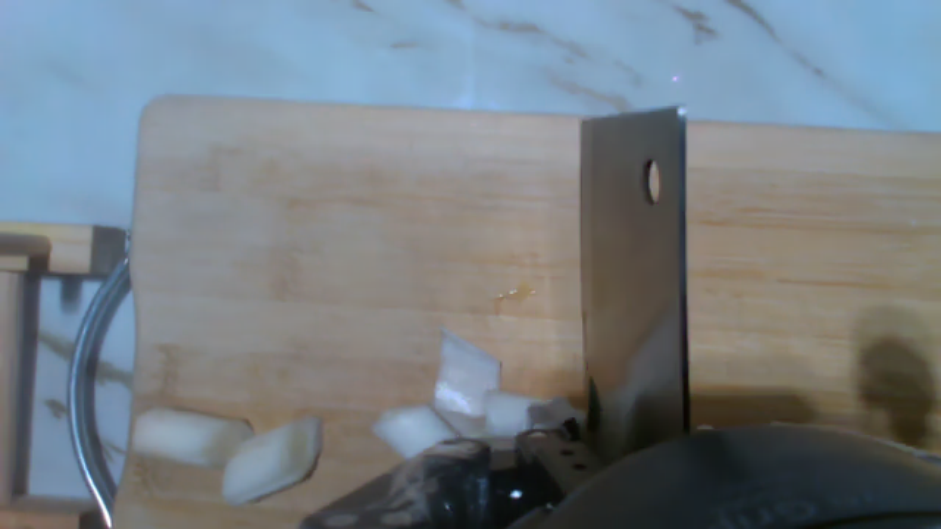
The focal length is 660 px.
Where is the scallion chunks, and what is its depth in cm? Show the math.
Pixel: (272, 456)
Endpoints: (262, 434), (284, 489)
Apparent span = sqrt((284 - 262)**2 + (489 - 434)**2) = 59 px
Physical span ~ 2.2 cm
Distance = focal length * physical span / apparent span = 660 * 2.2 / 59 = 24.6 cm
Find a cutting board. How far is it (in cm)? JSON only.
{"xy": [338, 252], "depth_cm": 25.9}
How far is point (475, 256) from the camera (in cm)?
25.6
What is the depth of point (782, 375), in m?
0.249
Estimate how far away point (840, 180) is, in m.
0.248
